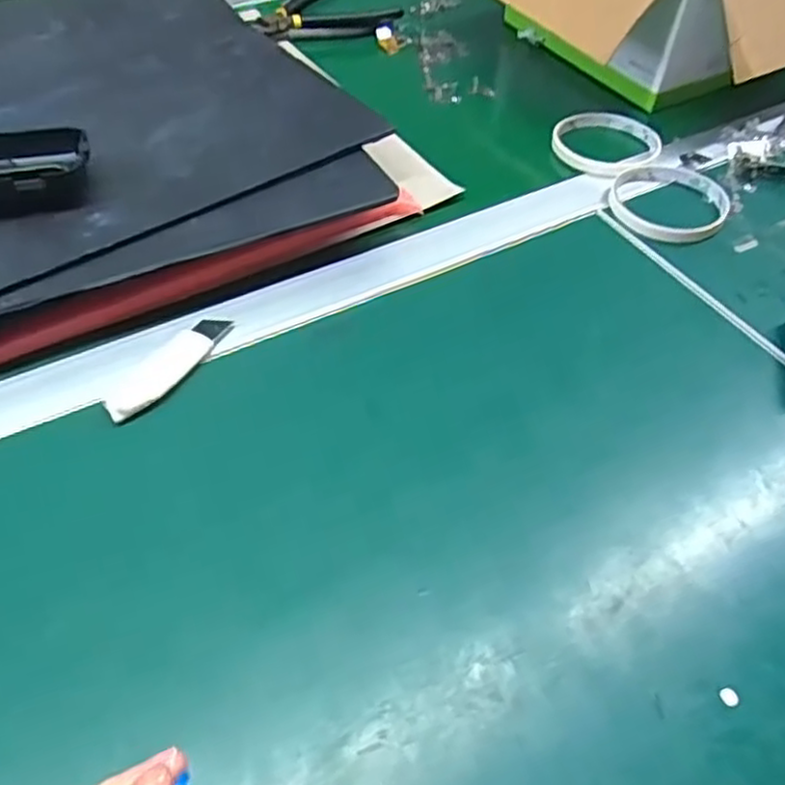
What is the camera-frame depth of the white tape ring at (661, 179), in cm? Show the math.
Opposite edges: (607, 198), (730, 211)
Physical size across the view ~ 9.1 cm
Size in the image = sqrt((730 - 607)**2 + (211 - 198)**2) = 124 px
Focal length ~ 710 px
Depth = focal length * physical size / size in the image = 710 * 9.1 / 124 = 52.1 cm
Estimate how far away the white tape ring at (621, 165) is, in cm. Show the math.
Opposite edges: (551, 136), (660, 154)
Physical size across the view ~ 8.8 cm
Size in the image = sqrt((660 - 551)**2 + (154 - 136)**2) = 110 px
Depth = focal length * physical size / size in the image = 710 * 8.8 / 110 = 56.8 cm
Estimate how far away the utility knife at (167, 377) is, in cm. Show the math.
Opposite edges: (113, 422), (228, 320)
Physical size across the view ~ 8.7 cm
Size in the image = sqrt((228 - 113)**2 + (422 - 320)**2) = 154 px
Depth = focal length * physical size / size in the image = 710 * 8.7 / 154 = 40.1 cm
